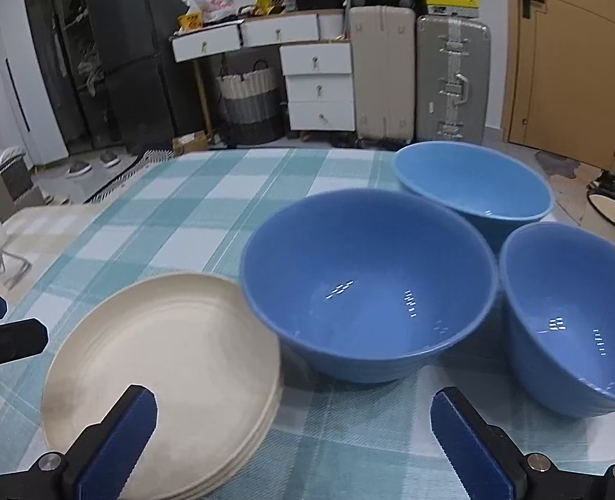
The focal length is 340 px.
| larger camera distance pixel (162, 379) or pixel (156, 136) | pixel (156, 136) |
| distance from pixel (257, 42) to pixel (189, 368) | 199 centimetres |
| 3D distance between pixel (156, 136) and pixel (162, 379) | 247 centimetres |
